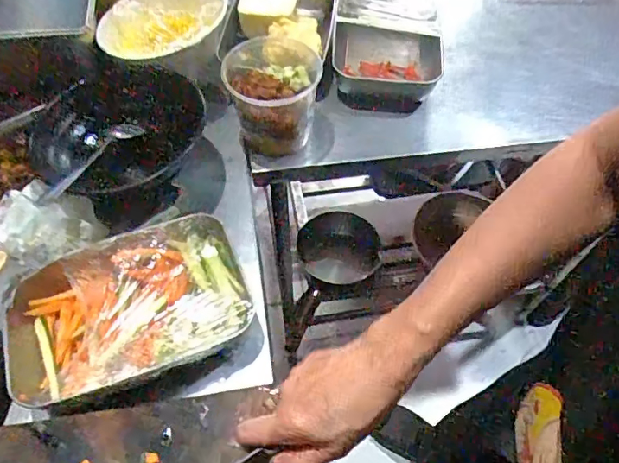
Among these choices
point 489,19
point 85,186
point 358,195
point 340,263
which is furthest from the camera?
point 358,195

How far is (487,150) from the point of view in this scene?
0.68 m

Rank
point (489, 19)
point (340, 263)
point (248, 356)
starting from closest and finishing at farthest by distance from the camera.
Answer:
1. point (248, 356)
2. point (489, 19)
3. point (340, 263)

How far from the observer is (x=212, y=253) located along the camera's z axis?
51.2 cm

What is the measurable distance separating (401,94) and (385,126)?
0.180 ft

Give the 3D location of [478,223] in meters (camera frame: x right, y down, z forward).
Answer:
(0.129, -0.006, 0.384)

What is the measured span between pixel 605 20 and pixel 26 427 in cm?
96.1

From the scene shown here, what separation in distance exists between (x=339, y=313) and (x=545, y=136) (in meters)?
0.64

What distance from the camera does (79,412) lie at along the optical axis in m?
0.44

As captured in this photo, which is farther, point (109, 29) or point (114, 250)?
point (109, 29)

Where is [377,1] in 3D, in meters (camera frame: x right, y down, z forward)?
(0.101, -0.344, 0.751)

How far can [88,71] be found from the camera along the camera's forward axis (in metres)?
0.62

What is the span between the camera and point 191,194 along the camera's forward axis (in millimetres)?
607

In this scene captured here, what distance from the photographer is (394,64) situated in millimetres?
735

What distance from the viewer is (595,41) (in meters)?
0.79

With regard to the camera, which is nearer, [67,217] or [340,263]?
[67,217]

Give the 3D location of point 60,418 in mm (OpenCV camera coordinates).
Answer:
(-218, 164, 439)

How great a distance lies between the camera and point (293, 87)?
0.62 metres

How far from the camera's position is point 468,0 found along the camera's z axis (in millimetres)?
1164

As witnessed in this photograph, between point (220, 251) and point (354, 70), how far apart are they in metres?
0.37

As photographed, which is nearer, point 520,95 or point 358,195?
point 520,95

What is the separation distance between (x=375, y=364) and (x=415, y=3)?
1.976 feet

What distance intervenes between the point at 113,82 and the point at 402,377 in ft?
1.64
